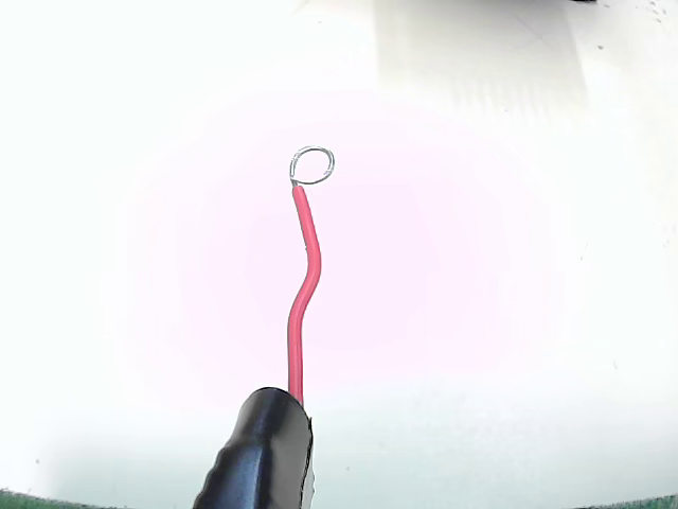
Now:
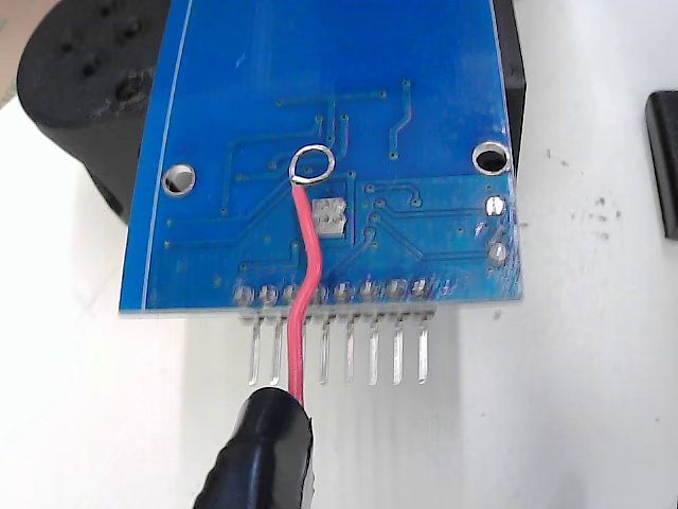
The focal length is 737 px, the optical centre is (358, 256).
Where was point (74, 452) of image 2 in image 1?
[285, 118]
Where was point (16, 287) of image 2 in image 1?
[220, 15]
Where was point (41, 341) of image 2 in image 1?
[250, 47]
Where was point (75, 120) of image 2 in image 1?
out of view
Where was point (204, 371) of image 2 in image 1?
[405, 64]
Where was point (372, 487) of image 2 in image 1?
[539, 139]
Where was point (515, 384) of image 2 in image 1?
[621, 91]
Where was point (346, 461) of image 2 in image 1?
[519, 122]
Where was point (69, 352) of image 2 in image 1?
[279, 53]
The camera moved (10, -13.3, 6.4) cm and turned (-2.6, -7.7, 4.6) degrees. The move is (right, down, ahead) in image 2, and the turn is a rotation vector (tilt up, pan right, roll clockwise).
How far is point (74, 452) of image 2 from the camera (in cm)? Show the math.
In image 1: (285, 118)
Lens distortion: too large to triangulate
Depth ~ 22.0 cm
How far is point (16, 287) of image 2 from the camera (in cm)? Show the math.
In image 1: (220, 15)
Lens distortion: too large to triangulate
Depth ~ 25.0 cm
